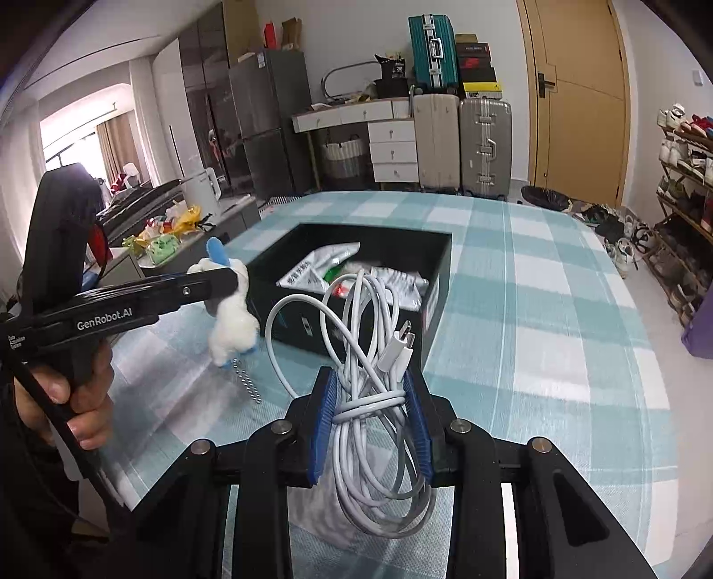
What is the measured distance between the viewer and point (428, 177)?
175.8cm

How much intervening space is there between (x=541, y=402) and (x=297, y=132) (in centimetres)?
245.5

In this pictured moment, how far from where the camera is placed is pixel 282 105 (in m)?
1.710

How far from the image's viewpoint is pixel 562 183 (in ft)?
5.546

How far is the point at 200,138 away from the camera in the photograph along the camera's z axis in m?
2.156

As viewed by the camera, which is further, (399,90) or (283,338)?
(399,90)

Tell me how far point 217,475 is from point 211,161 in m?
3.341

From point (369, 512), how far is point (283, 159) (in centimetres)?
246.6

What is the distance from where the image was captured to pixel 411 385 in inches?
4.09

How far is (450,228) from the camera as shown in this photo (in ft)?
1.369

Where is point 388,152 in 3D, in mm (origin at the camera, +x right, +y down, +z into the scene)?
(133, -1118, 1737)

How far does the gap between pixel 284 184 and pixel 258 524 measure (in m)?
2.545

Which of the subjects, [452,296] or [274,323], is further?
[452,296]

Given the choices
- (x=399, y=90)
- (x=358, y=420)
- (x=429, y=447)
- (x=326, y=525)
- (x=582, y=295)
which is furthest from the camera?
(x=399, y=90)

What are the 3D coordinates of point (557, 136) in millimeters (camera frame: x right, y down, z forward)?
(1481, -1358, 1456)

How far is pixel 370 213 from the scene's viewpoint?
1.646 ft

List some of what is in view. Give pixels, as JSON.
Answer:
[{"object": "bundled white cable", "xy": [374, 379]}]

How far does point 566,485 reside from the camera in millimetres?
49
